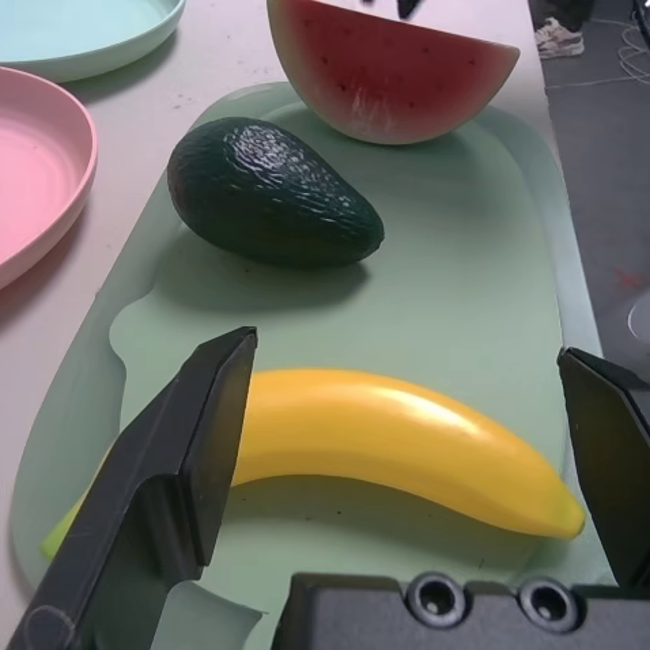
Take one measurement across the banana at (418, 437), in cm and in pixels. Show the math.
Physical size ≈ 3.3 cm
Endpoints: (409, 494), (426, 390)
Apparent size = sqrt((426 - 409)^2 + (494 - 390)^2) = 105 px
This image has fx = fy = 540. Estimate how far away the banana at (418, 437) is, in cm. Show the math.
Depth = focal length * physical size / apparent size = 540 * 3.3 / 105 = 17.0 cm
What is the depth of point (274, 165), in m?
0.220
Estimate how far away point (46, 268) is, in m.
0.246
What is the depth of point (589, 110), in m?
1.688
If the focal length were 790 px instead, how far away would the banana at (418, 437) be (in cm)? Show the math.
Depth = focal length * physical size / apparent size = 790 * 3.3 / 105 = 24.8 cm
